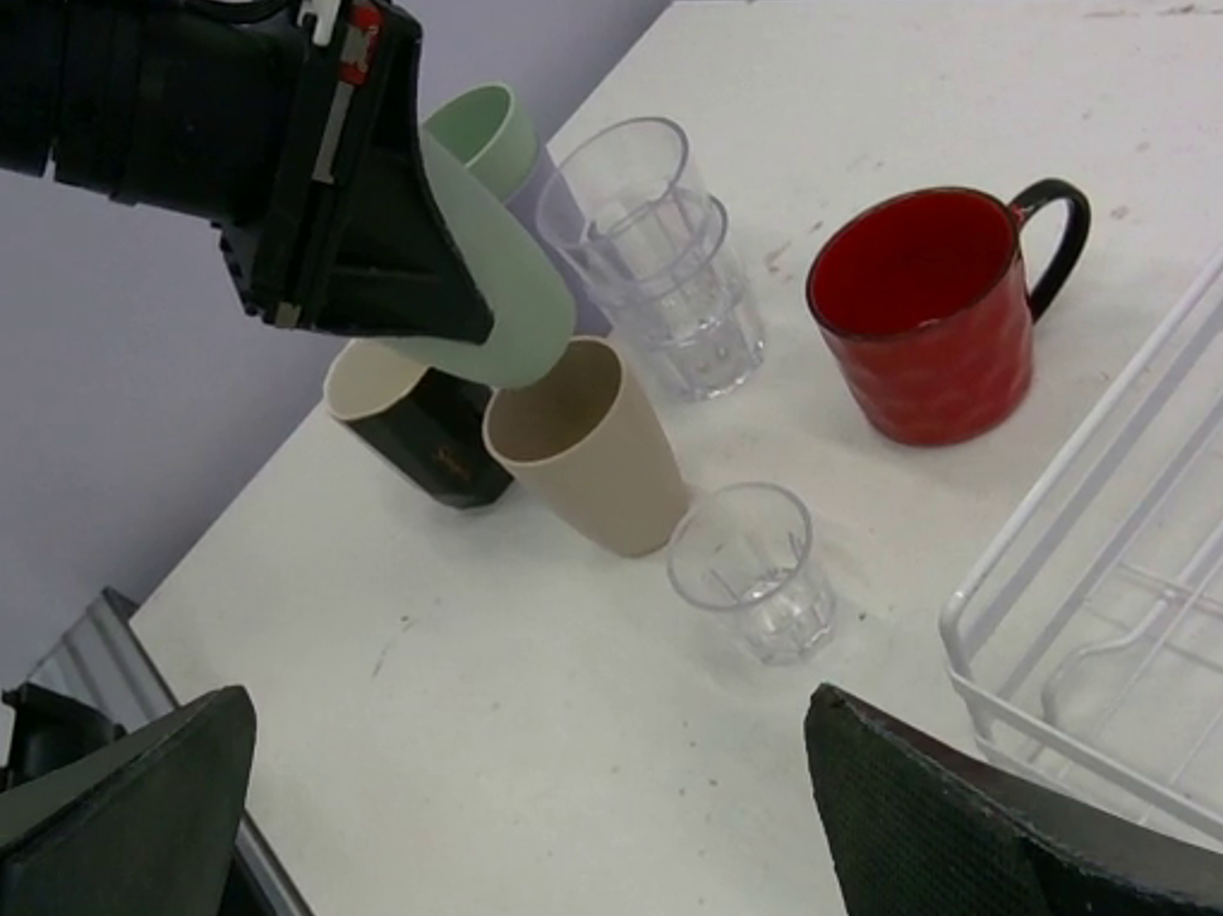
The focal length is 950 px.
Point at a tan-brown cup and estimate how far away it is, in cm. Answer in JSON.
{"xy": [627, 463], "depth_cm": 44.8}
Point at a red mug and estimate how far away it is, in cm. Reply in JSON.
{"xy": [936, 288], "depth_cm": 45.4}
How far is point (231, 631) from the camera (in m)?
0.670
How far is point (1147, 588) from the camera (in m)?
0.370
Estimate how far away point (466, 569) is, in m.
0.578
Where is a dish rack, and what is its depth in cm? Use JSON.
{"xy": [1113, 629], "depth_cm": 36.9}
